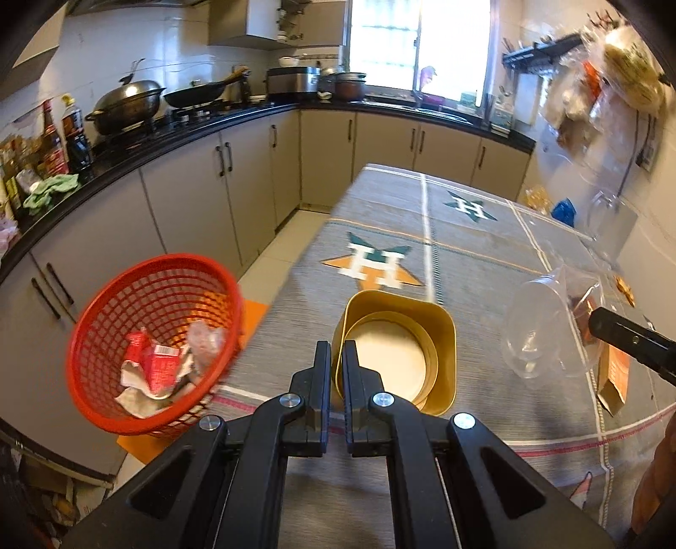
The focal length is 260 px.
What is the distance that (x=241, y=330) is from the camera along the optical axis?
0.628 feet

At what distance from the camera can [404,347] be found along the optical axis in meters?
0.139

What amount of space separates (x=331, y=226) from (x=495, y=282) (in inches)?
8.37

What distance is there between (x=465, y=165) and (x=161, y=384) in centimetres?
161.8

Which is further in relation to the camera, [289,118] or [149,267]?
[289,118]

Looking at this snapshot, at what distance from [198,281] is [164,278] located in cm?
4.9

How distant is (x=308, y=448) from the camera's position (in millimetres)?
65

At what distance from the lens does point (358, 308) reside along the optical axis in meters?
0.137

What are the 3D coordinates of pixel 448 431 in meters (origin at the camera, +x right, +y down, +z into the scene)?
(0.034, 0.046, 0.063)

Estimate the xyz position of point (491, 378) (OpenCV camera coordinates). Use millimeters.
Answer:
(127, 80, 174)

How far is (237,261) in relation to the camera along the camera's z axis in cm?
118.9

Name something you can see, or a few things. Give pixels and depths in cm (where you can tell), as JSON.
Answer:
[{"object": "gold takeaway container", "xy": [397, 351], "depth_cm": 13.8}, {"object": "red mesh basket", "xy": [104, 320]}, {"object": "desk", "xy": [464, 262], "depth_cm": 28.7}]

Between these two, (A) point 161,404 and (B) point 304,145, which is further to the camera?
(B) point 304,145

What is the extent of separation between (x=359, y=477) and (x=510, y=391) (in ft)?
0.457

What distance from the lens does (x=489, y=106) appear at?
4.230ft

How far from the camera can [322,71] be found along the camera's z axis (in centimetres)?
138.8

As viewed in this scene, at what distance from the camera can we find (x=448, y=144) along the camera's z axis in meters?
1.231

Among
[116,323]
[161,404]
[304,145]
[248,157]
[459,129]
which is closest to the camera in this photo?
[161,404]
